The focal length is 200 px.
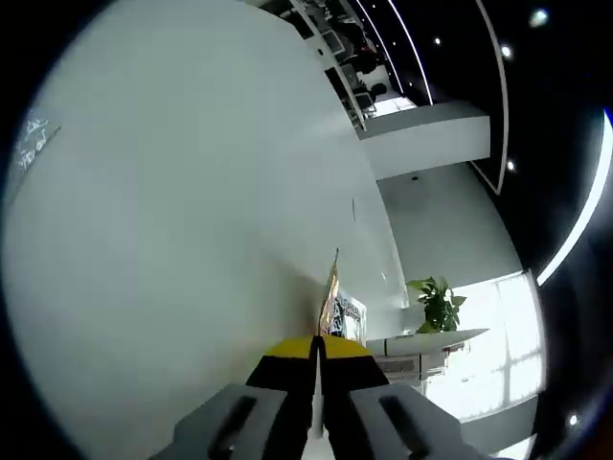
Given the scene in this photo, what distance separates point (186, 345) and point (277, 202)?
11.4 centimetres

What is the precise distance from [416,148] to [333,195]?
2581 mm

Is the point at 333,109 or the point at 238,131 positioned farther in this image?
the point at 333,109

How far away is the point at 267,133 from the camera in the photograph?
15.2 centimetres

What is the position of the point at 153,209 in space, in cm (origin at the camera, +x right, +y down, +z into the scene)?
(-6.6, -1.4, 6.3)

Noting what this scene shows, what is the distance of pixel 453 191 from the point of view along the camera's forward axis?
2.67 meters

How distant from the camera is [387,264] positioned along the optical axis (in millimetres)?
667

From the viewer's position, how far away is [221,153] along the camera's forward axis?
10.3 centimetres

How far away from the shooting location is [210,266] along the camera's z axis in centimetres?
8.5

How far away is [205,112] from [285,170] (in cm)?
8.9

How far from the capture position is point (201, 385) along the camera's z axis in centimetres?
6.1

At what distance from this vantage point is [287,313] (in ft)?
0.43

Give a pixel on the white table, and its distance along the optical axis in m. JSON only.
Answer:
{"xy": [172, 210], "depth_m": 0.071}

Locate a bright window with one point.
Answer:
(498, 356)

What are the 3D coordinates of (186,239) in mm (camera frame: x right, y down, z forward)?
(-57, -2, 76)

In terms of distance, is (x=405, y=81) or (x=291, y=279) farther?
(x=405, y=81)

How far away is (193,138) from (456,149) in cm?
300.9

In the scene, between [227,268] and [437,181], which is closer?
[227,268]

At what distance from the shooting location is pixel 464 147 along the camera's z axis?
1.95 meters
